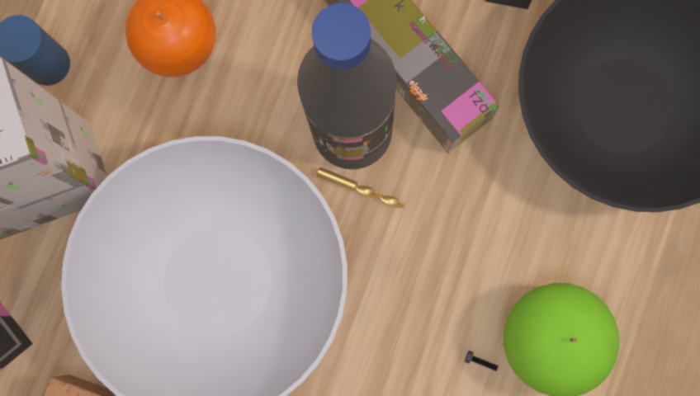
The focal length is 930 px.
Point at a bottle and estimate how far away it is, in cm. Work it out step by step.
Position in the image: (347, 89)
Edge pixels: (297, 86), (395, 86)
Size in pixels = 395 - 297 = 98 px
Real size ≈ 5.8 cm
Depth = focal length * real size / size in pixels = 930 * 5.8 / 98 = 55.0 cm
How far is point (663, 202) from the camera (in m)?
0.641
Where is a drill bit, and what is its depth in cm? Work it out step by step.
Position in the image: (360, 189)
Edge pixels: (317, 171), (403, 206)
Size in pixels = sqrt((403 - 317)^2 + (206 - 171)^2) = 93 px
Real size ≈ 6.8 cm
Depth = focal length * real size / size in pixels = 930 * 6.8 / 93 = 68.0 cm
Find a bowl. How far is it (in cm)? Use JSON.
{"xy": [617, 99], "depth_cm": 69.4}
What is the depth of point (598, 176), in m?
0.672
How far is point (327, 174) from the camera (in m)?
0.688
